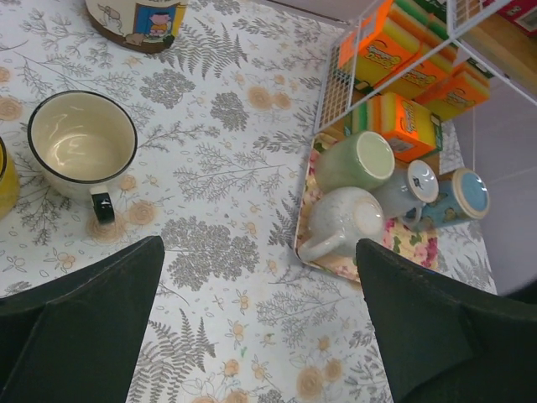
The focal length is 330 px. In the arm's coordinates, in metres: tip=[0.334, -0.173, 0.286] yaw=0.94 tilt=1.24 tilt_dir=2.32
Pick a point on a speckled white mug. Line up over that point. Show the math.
Speckled white mug: at (347, 216)
Where the gripper would land: (146, 284)
Error right in the image ≈ 0.217 m
Error up in the image ≈ 0.086 m
Image right, in the arm's axes = (cos(yaw), sin(yaw)) = (cos(0.94), sin(0.94)) = (0.590, 0.808)
Image up, in the arm's axes = (-sin(yaw), cos(yaw)) = (-0.808, 0.590)
Move = error right × image right + error up × image up = 0.217 × (0.590, 0.808) + 0.086 × (-0.808, 0.590) = (0.059, 0.226) m
New position = tip + move = (0.334, -0.173) + (0.059, 0.226) = (0.393, 0.053) m
Length of the move = √(0.059² + 0.226²) = 0.234 m
Lined up before the move (within 0.02 m)? 0.234 ≥ 0.02, so no
